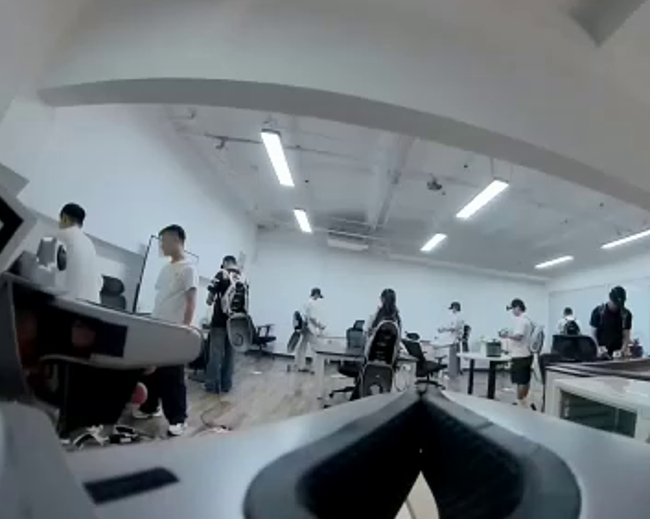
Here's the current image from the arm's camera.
Taking depth into account, what's the distance between the spot at pixel column 374, row 372 and the point near column 639, row 415? Answer in cm. 250
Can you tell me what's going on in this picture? Several people, many wearing caps or backpacks, are standing around desks and chairs in a bright white room, seen past part of a gripper in the foreground.
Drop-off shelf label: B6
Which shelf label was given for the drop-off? The drop-off shelf label is B6.
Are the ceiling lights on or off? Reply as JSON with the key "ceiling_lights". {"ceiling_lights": "on"}
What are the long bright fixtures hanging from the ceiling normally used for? They are normally used to light up the room.
